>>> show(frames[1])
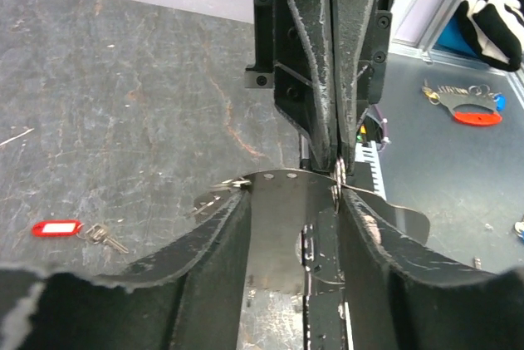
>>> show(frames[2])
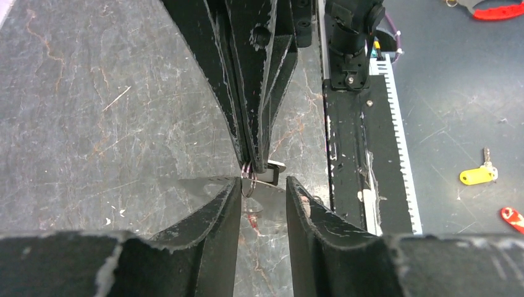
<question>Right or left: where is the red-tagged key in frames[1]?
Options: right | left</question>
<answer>left</answer>
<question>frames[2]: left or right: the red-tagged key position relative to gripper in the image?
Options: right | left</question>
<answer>right</answer>
